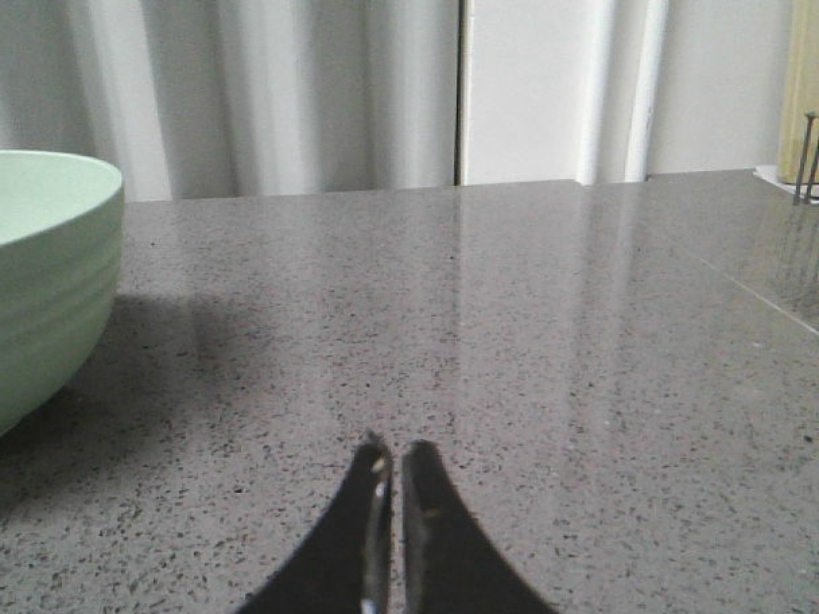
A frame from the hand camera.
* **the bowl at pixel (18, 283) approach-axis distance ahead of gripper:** 10.9 centimeters
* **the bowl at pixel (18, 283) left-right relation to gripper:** left
